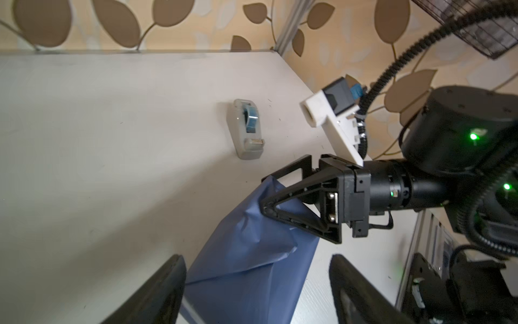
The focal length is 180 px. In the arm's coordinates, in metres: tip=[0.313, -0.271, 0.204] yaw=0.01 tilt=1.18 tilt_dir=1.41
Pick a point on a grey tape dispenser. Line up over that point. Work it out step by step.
Grey tape dispenser: pixel (247, 130)
Spot straight below the gripper: (228, 279)
Error right in the image ≈ 0.037 m
Error up in the image ≈ 0.255 m
Image right, in the arm's axes = (cos(yaw), sin(yaw)) = (cos(0.01), sin(0.01)) = (1.000, 0.010)
Image up, in the arm's axes = (-sin(yaw), cos(yaw)) = (-0.010, 1.000)
Move = error right · image right + error up · image up = 0.037 · (1.000, 0.010) + 0.255 · (-0.010, 1.000) = (0.034, 0.255) m
New position = tip + move = (0.313, -0.271) + (0.034, 0.255) = (0.347, -0.016) m
Distance to move = √(0.034² + 0.255²) = 0.257 m
Lined up to begin with (within 0.02 m)? 0.257 ≥ 0.02, so no
